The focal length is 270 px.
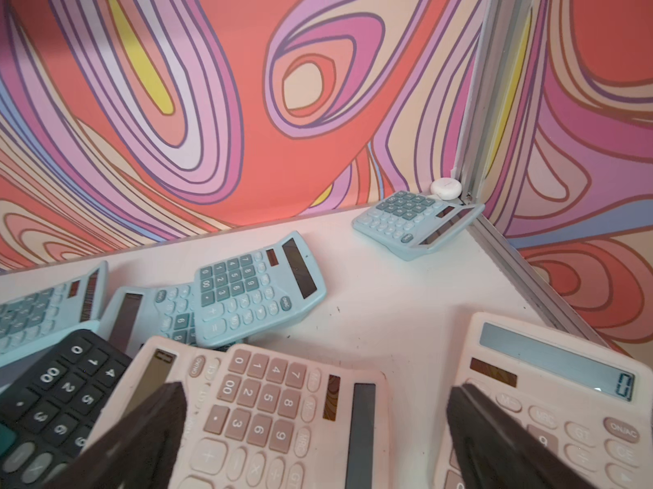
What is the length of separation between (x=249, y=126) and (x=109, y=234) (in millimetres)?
311

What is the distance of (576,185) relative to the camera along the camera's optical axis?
0.959ft

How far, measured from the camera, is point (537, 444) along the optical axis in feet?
0.21

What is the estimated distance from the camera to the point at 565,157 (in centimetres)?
30.1

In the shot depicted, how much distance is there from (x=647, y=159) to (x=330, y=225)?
33.7 centimetres

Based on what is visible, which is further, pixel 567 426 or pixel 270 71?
pixel 270 71

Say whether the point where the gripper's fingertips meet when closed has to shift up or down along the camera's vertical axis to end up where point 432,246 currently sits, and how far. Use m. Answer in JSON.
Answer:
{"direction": "up", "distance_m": 0.049}

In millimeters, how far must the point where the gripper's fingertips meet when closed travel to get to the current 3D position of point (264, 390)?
151

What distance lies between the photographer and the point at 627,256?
25.7 centimetres

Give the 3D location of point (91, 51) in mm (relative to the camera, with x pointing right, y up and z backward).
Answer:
(-293, 224, -334)

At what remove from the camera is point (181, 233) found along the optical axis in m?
0.49

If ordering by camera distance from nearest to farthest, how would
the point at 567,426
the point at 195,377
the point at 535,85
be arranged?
1. the point at 567,426
2. the point at 195,377
3. the point at 535,85

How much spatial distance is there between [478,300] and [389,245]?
11.9 cm

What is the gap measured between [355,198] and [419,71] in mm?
202

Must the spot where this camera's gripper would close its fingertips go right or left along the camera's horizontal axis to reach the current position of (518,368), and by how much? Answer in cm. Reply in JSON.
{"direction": "right", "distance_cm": 15.6}

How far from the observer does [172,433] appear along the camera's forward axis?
0.09 meters

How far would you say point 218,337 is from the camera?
277 millimetres

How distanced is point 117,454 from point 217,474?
0.507 ft

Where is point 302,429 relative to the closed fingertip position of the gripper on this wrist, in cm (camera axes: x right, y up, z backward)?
(-1.7, -8.0, -11.3)

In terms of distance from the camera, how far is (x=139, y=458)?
76 mm

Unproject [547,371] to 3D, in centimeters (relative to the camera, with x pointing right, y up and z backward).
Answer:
(17.4, -9.3, -21.8)

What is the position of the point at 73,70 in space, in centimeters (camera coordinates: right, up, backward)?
(-32.1, 20.6, -34.1)

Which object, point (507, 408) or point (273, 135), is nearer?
point (507, 408)

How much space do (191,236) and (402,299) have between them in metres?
0.39

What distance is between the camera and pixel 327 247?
40.2 centimetres

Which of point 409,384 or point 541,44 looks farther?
point 541,44

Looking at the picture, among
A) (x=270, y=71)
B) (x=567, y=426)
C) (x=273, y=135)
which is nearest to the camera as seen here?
(x=567, y=426)
